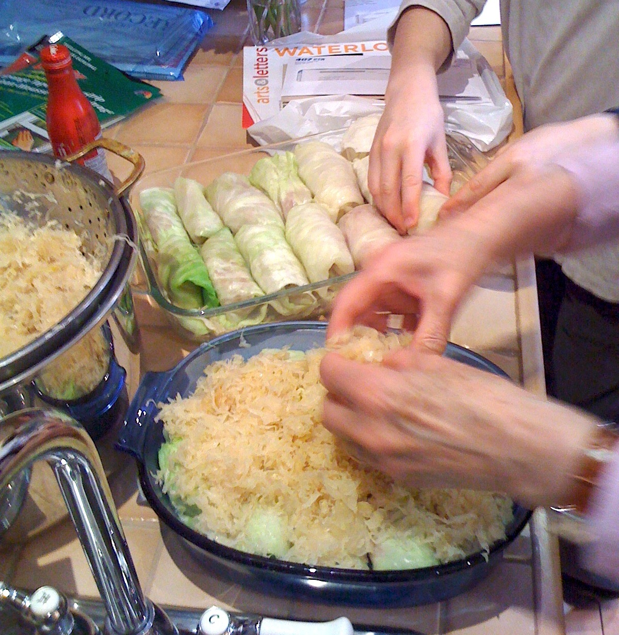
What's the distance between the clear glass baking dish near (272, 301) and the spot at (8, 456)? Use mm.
~378mm

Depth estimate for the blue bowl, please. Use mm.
About 679mm from the camera.

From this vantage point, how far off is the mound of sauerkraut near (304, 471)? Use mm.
Around 745mm.

